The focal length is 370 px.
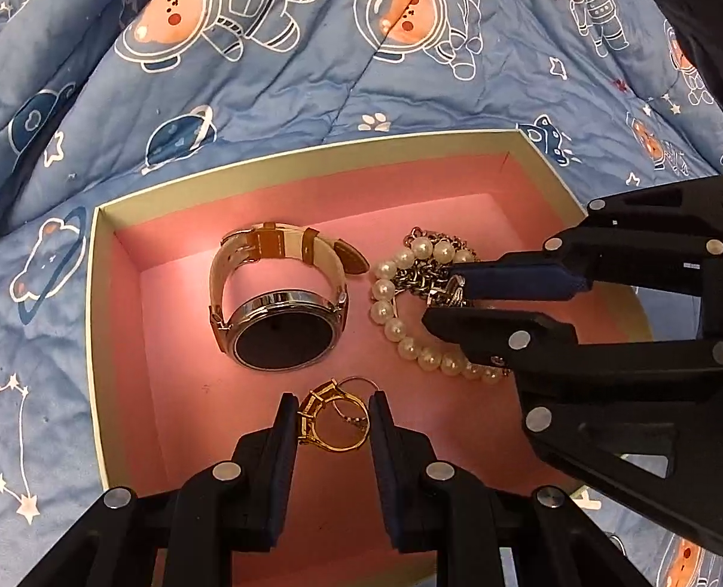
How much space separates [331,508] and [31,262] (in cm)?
19.3

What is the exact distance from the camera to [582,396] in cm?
7.9

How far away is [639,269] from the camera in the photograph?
98 millimetres

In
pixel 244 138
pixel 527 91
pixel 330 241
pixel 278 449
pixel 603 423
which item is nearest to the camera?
pixel 603 423

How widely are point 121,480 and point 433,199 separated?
186 mm

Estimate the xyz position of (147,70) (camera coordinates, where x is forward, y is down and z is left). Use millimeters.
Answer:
(142, -120, 110)

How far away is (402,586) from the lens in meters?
0.074

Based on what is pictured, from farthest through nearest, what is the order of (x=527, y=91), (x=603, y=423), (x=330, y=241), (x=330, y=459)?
(x=527, y=91), (x=330, y=241), (x=330, y=459), (x=603, y=423)

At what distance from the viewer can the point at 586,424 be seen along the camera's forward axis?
7.0 cm

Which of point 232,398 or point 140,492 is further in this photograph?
point 232,398

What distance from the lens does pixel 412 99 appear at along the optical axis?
0.216 m

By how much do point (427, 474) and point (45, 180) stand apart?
0.770 feet

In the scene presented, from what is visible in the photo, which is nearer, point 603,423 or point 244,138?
point 603,423

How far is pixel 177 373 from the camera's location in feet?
0.439

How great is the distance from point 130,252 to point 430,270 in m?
0.134

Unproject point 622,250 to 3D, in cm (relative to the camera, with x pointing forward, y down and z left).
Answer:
(9.8, -1.5, -8.7)

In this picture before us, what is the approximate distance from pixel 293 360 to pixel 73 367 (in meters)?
0.100

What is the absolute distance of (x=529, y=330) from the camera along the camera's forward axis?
4.05 inches

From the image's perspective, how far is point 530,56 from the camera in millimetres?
238

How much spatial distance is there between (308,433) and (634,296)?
5.60 inches

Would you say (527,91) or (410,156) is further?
(527,91)

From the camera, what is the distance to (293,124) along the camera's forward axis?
0.664ft

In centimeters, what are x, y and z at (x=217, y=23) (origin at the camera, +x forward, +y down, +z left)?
(14.2, -14.3, 7.2)
